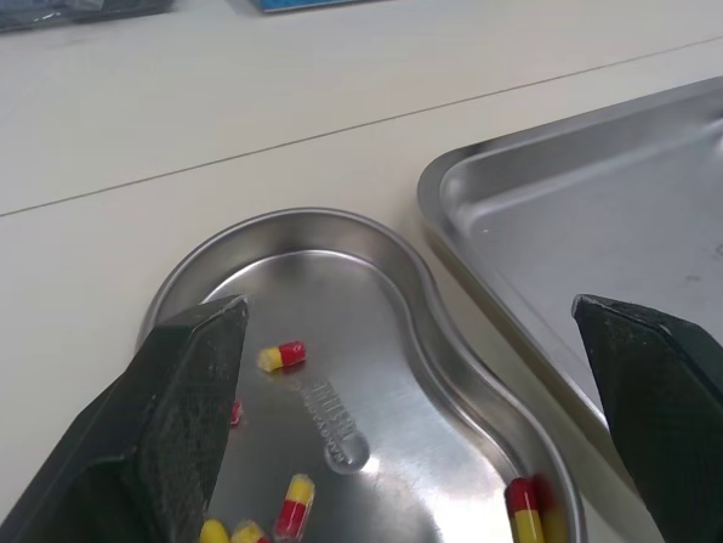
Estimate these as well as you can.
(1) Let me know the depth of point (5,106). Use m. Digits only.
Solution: 0.302
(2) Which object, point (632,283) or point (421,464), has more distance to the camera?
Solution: point (632,283)
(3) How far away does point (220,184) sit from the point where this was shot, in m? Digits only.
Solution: 0.259
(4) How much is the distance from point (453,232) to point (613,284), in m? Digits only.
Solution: 0.083
